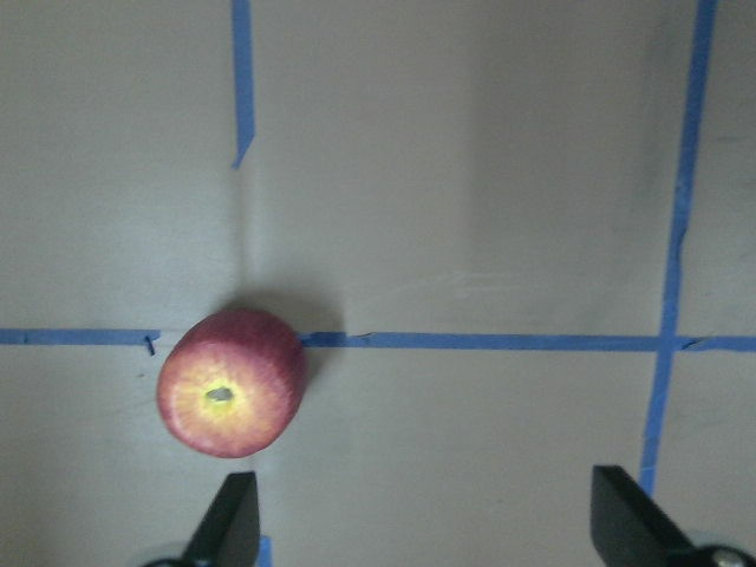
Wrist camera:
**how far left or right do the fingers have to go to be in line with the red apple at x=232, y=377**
85 millimeters left.

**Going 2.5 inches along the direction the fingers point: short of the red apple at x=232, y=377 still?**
Yes.

